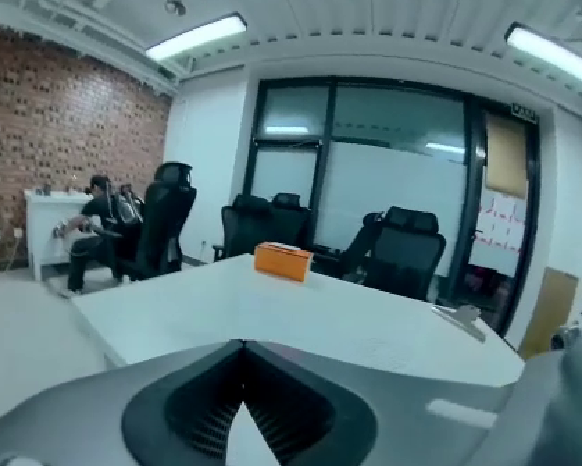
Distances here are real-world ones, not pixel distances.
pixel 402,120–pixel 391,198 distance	0.87 m
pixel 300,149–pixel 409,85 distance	1.45 m
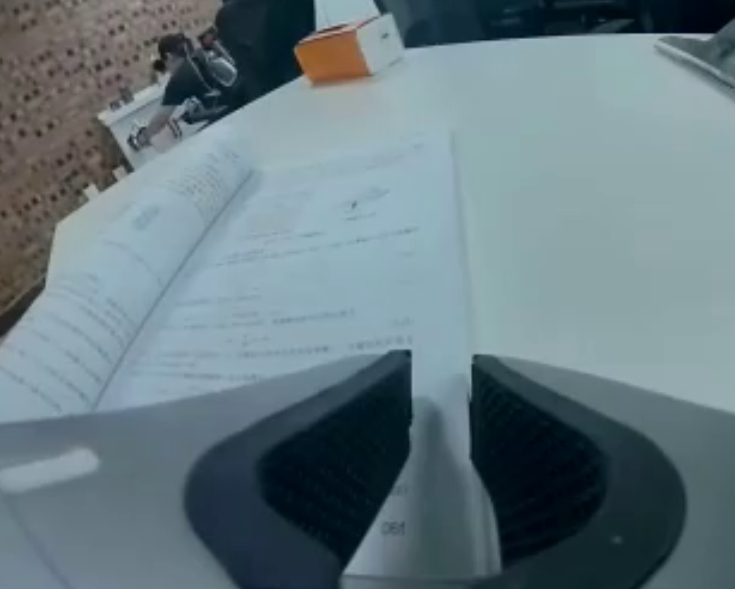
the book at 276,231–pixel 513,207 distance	0.15 m
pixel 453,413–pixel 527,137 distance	0.18 m
